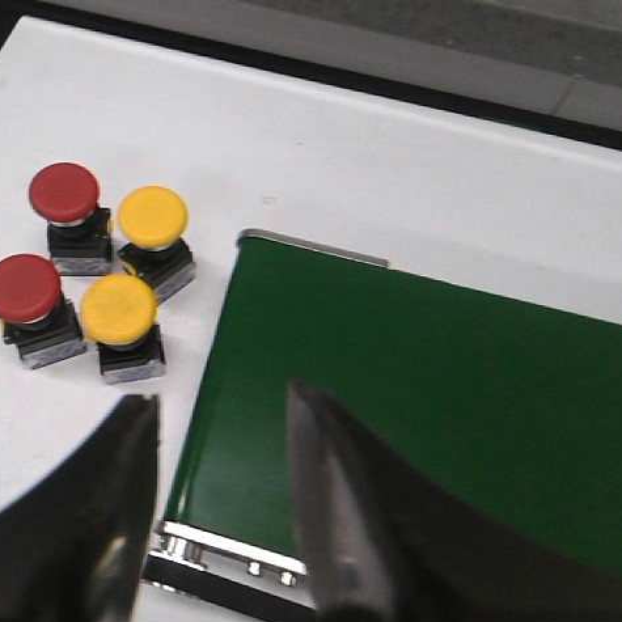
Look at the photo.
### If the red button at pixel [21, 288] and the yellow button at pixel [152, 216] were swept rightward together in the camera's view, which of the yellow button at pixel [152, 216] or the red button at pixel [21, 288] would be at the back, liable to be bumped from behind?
the red button

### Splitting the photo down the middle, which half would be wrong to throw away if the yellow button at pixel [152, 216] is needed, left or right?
left

